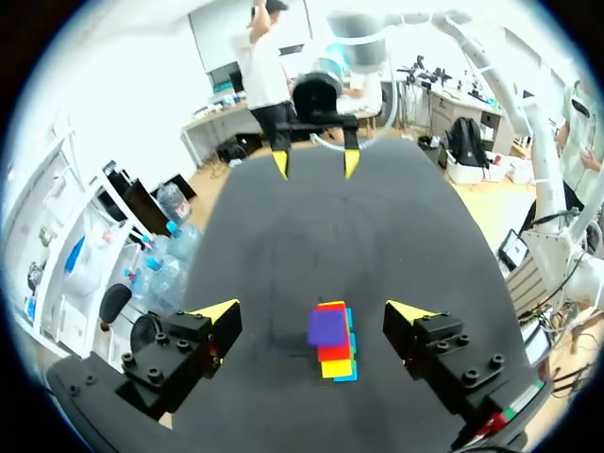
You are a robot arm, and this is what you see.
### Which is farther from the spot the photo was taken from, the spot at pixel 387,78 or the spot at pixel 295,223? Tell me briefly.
I think the spot at pixel 387,78.

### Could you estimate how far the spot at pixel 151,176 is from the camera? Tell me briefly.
Looks like 164.3 cm.

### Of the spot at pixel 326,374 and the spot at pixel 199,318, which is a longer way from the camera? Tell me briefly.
Looks like the spot at pixel 326,374.

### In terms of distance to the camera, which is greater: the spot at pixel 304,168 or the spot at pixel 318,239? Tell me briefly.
The spot at pixel 304,168 lies farther out.

